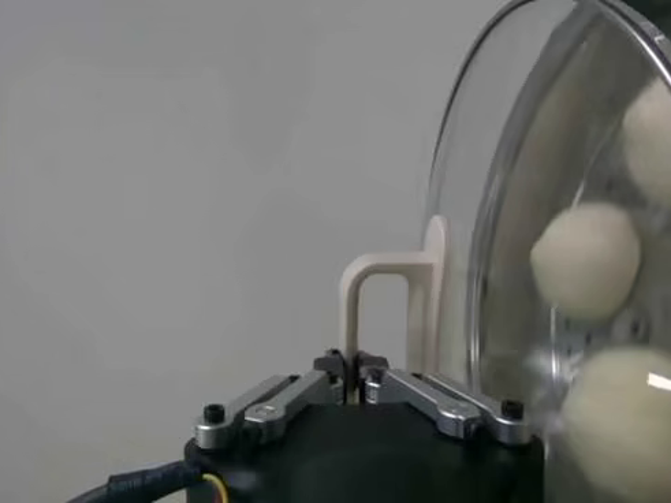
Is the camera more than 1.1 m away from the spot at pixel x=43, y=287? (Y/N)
N.

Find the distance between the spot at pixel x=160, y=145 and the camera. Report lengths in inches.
21.9

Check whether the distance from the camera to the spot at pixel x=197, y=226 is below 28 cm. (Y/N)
N.

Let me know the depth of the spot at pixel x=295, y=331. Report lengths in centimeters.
58.3

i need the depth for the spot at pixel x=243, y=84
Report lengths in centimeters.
54.3

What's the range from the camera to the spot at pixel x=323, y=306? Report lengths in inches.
22.8

